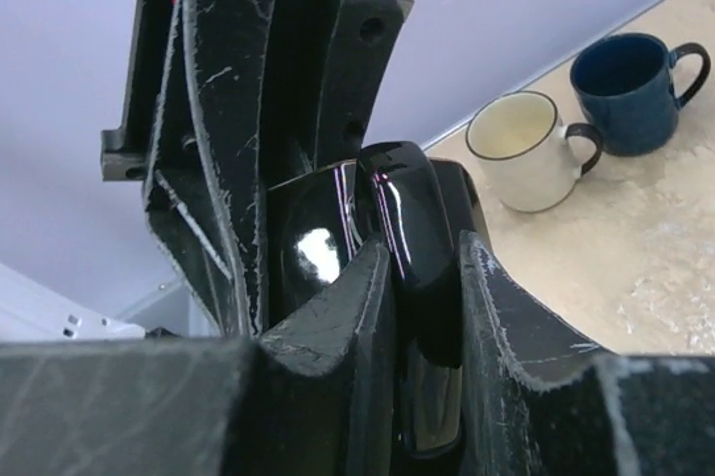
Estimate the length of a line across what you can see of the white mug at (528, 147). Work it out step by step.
Real span ≈ 11.3 cm
Edges: (484, 108), (572, 186)
Span in the image = √((572 - 484)² + (186 - 108)²) = 118 px
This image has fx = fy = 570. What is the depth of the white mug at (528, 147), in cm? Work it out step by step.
Depth = focal length × real span / span in the image = 570 × 11.3 / 118 = 54.6 cm
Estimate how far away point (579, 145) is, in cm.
59.4
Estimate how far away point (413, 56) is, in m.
0.692
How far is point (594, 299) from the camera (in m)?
0.476
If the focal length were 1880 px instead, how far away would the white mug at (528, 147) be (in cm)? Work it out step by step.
Depth = focal length × real span / span in the image = 1880 × 11.3 / 118 = 180.0 cm
